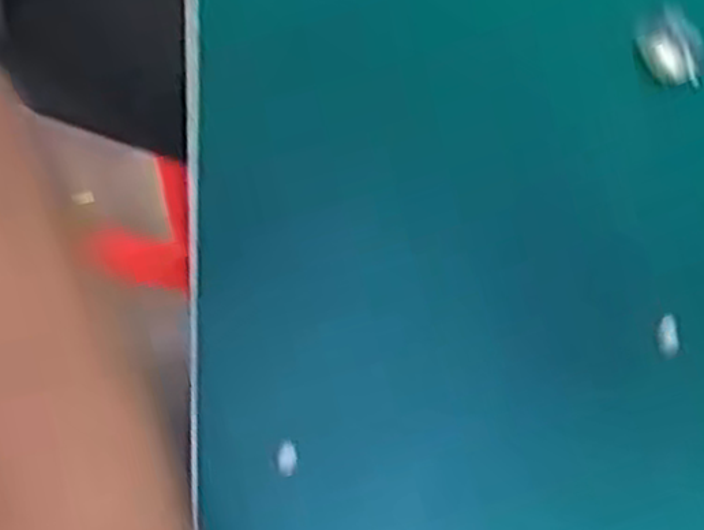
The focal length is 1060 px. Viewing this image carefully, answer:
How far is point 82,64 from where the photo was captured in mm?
640

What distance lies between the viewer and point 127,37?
0.628 metres

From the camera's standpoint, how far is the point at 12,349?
0.287 meters

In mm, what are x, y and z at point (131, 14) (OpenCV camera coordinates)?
(-123, -137, 616)

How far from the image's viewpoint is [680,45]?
0.394 m

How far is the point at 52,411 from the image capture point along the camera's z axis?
29.0 cm

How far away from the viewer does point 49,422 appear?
0.947 ft

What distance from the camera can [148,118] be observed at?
0.676 meters

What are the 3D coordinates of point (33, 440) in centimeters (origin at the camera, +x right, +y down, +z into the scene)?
(-8.7, 4.8, 28.5)

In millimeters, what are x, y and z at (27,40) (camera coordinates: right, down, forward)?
(-183, -124, 621)

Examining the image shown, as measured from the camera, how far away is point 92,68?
2.108 feet

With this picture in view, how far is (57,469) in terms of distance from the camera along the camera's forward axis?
286mm
